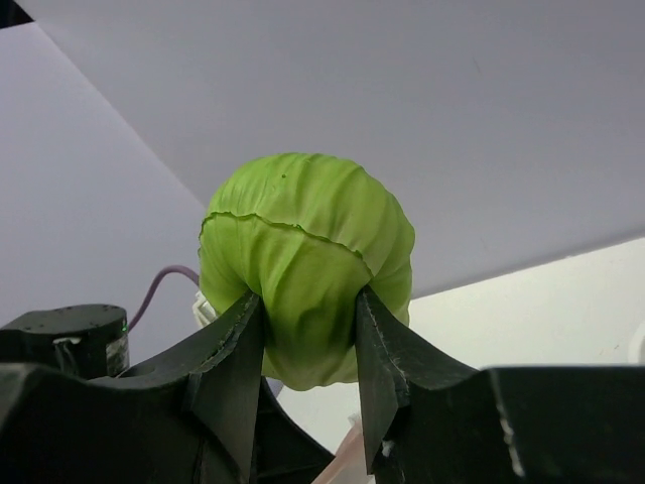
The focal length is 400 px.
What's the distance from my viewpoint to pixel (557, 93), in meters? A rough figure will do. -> 0.50m
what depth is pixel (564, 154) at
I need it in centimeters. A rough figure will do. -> 54cm
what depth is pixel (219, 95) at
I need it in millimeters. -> 727mm
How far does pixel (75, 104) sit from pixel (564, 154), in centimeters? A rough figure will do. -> 90cm
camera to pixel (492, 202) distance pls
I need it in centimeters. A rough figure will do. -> 63cm
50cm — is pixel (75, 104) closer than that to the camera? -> no
